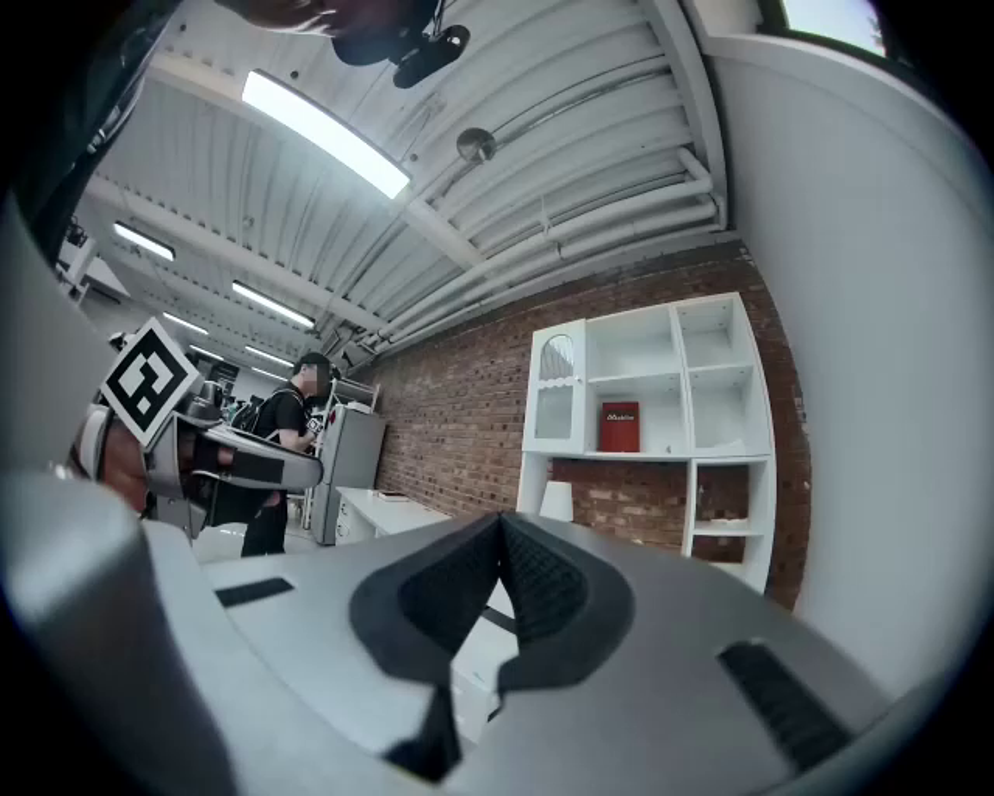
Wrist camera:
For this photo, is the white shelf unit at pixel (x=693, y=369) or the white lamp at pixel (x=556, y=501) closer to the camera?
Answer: The white shelf unit.
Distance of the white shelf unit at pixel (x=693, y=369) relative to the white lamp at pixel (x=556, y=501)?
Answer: About 791 millimeters.
